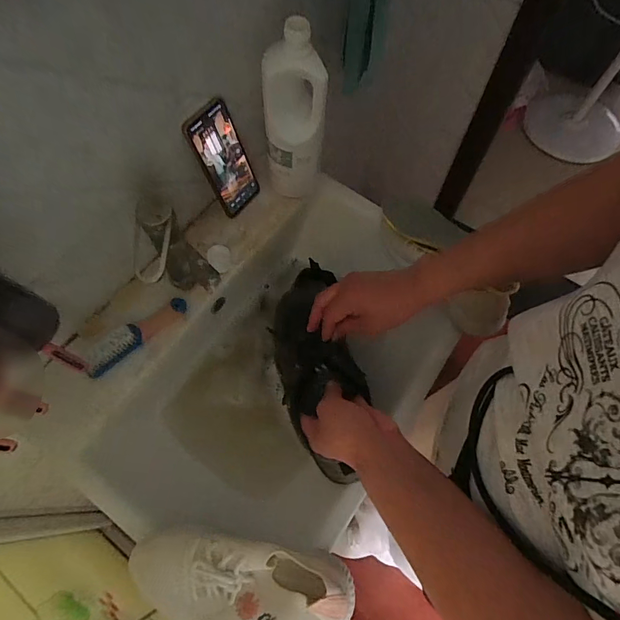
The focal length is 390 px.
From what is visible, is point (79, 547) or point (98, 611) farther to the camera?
point (79, 547)

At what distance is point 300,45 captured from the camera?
47.8 cm

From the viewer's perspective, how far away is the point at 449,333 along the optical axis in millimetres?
609

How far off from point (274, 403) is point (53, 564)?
0.496m

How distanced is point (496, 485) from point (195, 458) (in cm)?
46.3

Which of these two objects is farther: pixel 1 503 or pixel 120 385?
pixel 1 503

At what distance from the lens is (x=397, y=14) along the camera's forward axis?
27.38 inches

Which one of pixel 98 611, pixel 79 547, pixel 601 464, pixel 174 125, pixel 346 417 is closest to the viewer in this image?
pixel 601 464

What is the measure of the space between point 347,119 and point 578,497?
3.090ft

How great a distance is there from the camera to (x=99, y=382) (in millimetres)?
547

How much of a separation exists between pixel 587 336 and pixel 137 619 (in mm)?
854

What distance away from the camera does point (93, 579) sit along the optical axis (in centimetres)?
72.8

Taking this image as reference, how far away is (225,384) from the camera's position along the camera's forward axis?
67.1cm

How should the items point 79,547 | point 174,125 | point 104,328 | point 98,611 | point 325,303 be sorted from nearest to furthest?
point 325,303
point 174,125
point 104,328
point 98,611
point 79,547

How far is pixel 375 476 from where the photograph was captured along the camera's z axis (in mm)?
342

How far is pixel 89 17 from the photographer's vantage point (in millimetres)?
388

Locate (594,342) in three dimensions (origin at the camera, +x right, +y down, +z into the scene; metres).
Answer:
(0.160, 0.018, 0.221)

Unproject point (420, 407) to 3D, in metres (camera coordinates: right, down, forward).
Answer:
(0.172, 0.152, 0.613)

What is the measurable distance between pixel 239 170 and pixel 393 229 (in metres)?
0.266

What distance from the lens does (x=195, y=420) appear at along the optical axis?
650mm

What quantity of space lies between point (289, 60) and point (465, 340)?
456mm

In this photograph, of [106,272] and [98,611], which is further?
[98,611]

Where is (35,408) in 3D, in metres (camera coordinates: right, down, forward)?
(-0.317, 0.114, 0.455)
